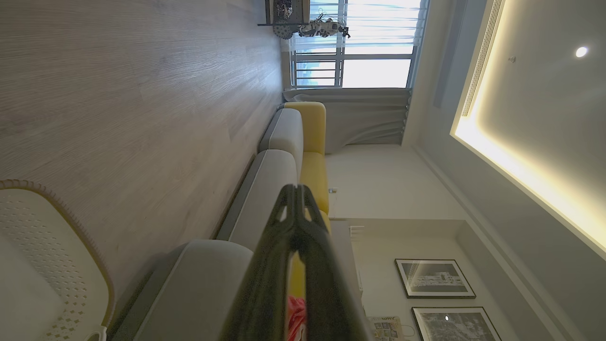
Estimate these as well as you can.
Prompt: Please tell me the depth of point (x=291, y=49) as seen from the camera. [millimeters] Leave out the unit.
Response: 3501

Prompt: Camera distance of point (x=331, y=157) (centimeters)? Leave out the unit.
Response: 381.3

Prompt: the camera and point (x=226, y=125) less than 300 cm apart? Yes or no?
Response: Yes

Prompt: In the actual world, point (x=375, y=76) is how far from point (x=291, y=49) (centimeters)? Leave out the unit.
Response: 142.8

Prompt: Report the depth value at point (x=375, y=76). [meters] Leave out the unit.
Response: 3.790

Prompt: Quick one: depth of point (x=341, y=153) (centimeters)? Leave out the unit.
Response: 394.6

